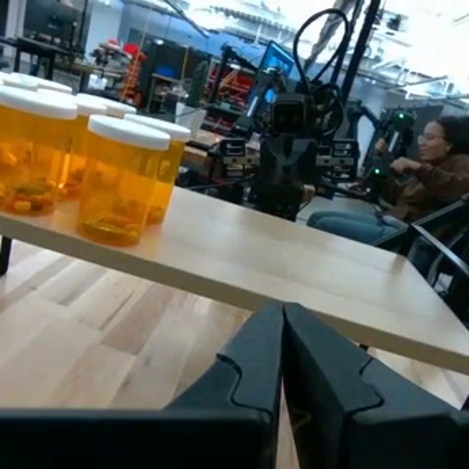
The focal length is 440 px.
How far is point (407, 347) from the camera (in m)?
0.253
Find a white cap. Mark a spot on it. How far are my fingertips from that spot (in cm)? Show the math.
Where the fingertips would meet: at (288, 324), depth ≈ 11.0 cm
White cap: at (117, 129), depth ≈ 23.2 cm
Forward = object depth - fingertip depth = 23.2 - 11.0 = 12.2 cm
Right of the fingertips ≈ -7.9 cm
Down from the fingertips ≈ -8.2 cm
Straight-line distance = √(forward² + right² + down²) = √(12.2² + (-7.9)² + (-8.2)²) = 16.7 cm
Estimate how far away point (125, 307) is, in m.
0.471
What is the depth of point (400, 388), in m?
0.063
